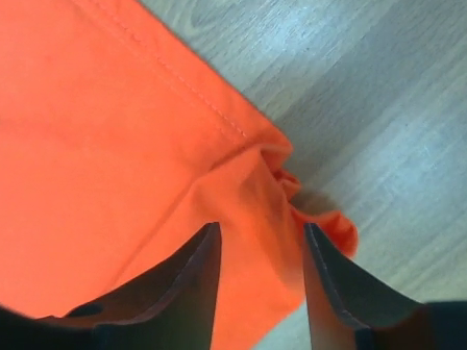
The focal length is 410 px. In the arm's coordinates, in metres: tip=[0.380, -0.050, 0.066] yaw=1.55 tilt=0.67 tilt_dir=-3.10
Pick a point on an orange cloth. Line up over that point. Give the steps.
Orange cloth: at (94, 143)
Spot straight below the gripper: (269, 199)
Error right in the image: about -0.086 m
Error up in the image: about 0.028 m
Image right, in the arm's axes = (cos(yaw), sin(yaw)) = (cos(1.55), sin(1.55)) = (0.021, 1.000)
Image up, in the arm's axes = (-sin(yaw), cos(yaw)) = (-1.000, 0.021)
Move = error right * image right + error up * image up = -0.086 * (0.021, 1.000) + 0.028 * (-1.000, 0.021) = (-0.030, -0.085) m
New position = tip + move = (0.380, -0.050) + (-0.030, -0.085) = (0.350, -0.135) m
Length of the move = sqrt((-0.030)^2 + (-0.085)^2) = 0.090 m
Lined up before the move (within 0.02 m)? 0.090 >= 0.02, so no
